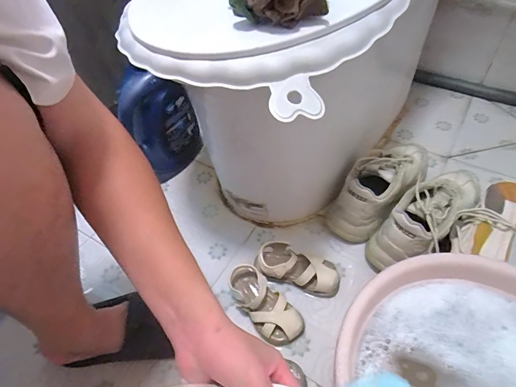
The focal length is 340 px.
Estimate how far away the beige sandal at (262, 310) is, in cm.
57.6
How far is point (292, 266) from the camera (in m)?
0.599
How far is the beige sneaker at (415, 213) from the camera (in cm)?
63.7
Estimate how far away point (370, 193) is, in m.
0.642
